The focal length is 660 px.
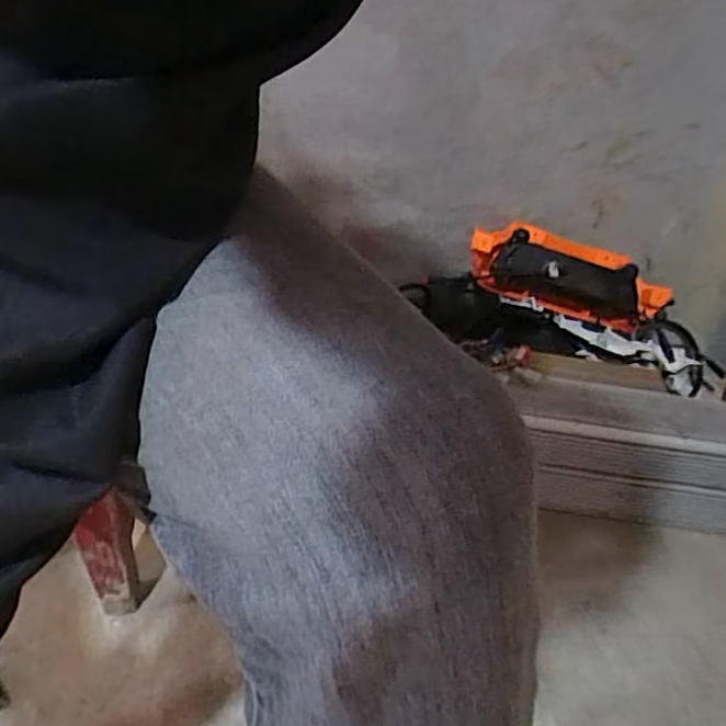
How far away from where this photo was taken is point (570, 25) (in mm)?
753

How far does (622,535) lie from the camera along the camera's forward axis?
2.518ft

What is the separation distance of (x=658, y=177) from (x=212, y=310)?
2.675ft

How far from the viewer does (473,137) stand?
81.0 centimetres

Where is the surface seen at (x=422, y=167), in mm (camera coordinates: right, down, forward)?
(75, -246, 832)

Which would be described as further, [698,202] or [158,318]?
[698,202]

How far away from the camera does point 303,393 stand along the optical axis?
177 millimetres

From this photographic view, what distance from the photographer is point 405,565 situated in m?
0.175

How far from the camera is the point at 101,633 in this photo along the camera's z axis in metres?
0.615

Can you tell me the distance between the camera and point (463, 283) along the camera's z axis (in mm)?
956

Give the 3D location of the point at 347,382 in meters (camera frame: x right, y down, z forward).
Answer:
(-0.004, 0.005, 0.178)

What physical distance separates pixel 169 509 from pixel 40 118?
11.7 centimetres

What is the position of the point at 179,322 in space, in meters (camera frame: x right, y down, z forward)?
(-0.055, -0.012, 0.197)

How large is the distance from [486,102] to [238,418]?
714 mm

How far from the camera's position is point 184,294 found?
0.678 ft

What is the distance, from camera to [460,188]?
83.5 cm

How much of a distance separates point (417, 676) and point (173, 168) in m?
0.165

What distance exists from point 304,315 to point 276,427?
0.035 meters

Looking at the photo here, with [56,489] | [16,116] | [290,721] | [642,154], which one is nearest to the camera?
[16,116]

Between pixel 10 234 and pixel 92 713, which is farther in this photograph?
pixel 92 713

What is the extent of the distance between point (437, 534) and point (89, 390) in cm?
10.6

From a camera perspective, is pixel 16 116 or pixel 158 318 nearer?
pixel 16 116

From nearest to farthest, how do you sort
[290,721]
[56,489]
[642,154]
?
[56,489] → [290,721] → [642,154]
